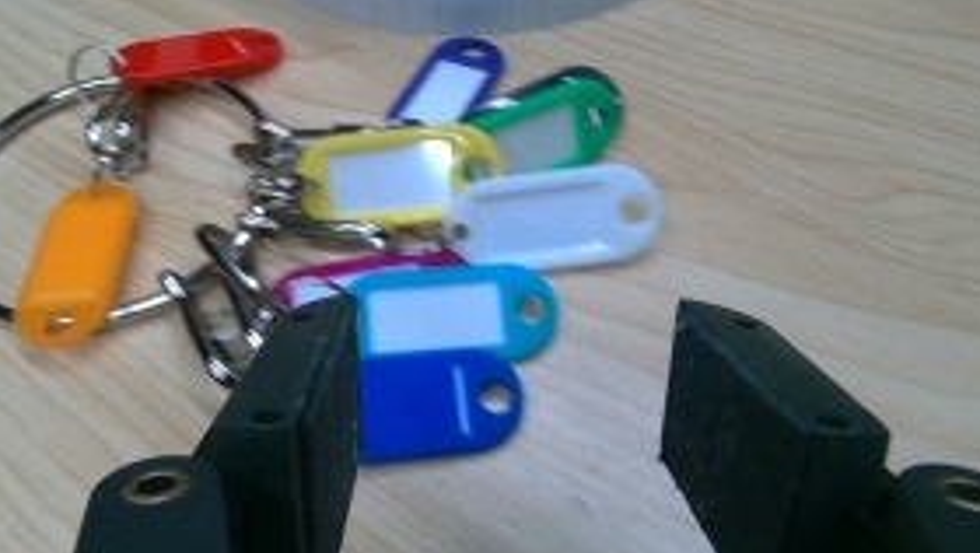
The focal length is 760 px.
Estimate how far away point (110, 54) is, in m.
0.224
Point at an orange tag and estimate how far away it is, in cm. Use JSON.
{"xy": [75, 264], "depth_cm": 17.1}
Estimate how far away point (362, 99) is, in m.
0.208
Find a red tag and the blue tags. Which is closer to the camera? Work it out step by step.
Red tag: pixel (197, 57), depth ≈ 20.8 cm
Blue tags: pixel (442, 400), depth ≈ 15.3 cm
Comparison: 15.3 < 20.8
Closer: blue tags
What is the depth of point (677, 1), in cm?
22.4
